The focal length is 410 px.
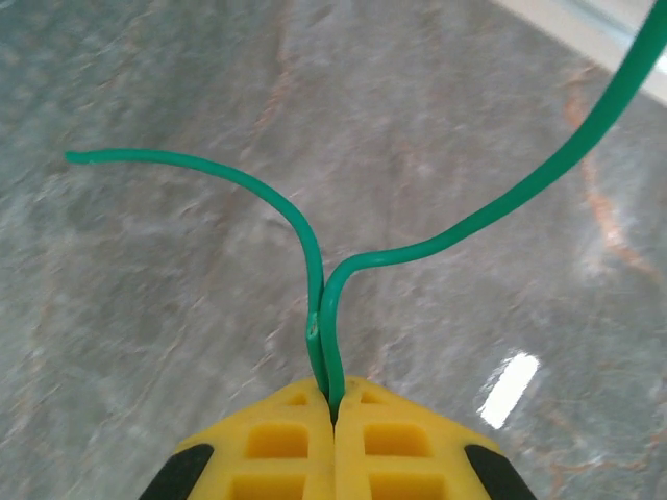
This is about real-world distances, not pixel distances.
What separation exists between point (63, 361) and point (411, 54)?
17.8cm

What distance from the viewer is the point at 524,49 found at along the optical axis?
15.8 centimetres

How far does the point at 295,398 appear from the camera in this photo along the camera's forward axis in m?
0.080

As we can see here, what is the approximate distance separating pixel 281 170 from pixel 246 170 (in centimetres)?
1.4

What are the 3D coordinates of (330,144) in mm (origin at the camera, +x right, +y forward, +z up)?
(-3, 156, 39)

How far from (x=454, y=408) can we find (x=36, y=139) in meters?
0.190

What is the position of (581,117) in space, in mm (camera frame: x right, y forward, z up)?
(94, 156, 50)

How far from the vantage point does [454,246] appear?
153 millimetres

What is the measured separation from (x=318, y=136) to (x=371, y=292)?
0.063 metres

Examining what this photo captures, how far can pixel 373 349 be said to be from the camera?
15.1 centimetres

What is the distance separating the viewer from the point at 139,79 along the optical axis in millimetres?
159

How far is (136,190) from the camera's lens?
156mm

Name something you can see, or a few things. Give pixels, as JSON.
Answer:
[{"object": "green cable", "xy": [302, 226]}]

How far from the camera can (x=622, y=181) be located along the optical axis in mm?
154

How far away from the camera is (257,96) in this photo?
0.158m
